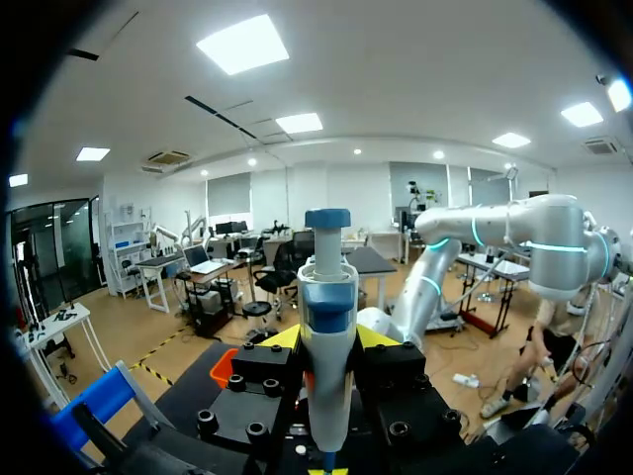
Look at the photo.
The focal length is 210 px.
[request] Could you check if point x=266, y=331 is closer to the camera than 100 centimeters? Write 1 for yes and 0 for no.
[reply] 0
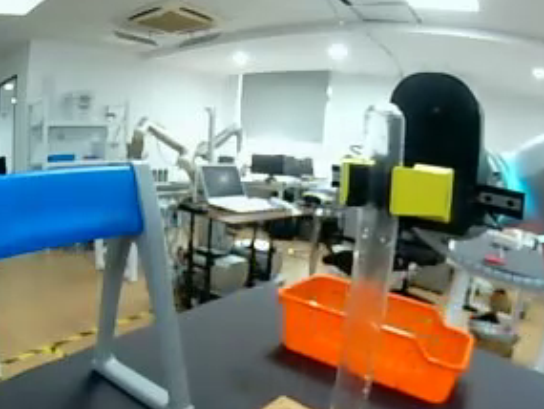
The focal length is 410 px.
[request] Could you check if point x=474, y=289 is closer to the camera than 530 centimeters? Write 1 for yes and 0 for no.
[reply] 1
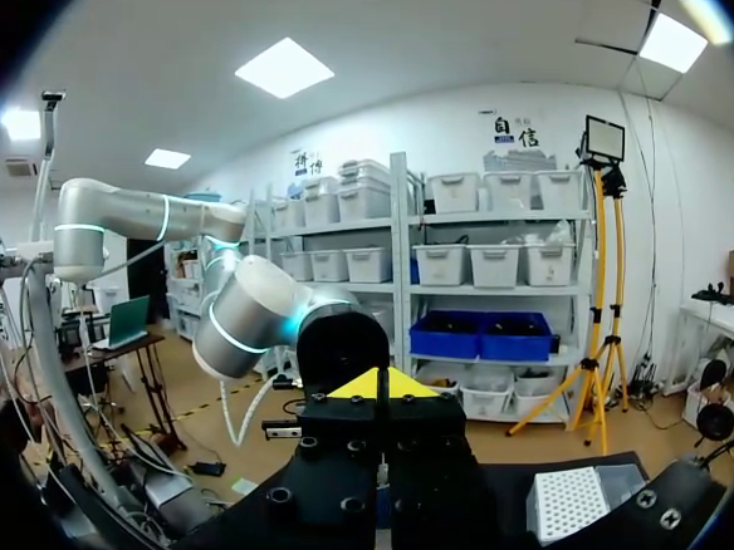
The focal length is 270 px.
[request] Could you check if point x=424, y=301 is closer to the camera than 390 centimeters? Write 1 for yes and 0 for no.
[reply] 1
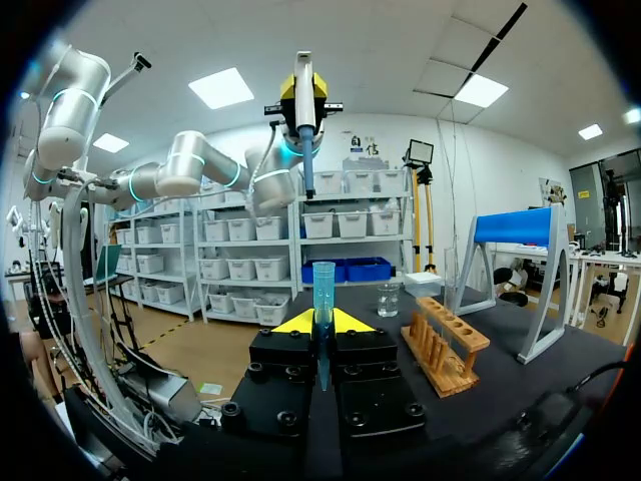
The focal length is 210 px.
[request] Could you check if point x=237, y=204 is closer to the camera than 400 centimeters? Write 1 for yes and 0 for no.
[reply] 1
